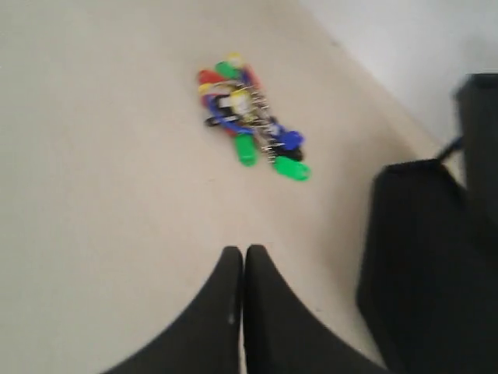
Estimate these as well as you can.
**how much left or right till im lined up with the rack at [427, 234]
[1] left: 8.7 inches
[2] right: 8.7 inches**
[2]

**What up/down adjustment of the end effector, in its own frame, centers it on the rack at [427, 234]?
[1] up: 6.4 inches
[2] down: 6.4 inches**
[2]

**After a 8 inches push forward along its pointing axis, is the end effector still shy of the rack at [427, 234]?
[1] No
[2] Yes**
[2]

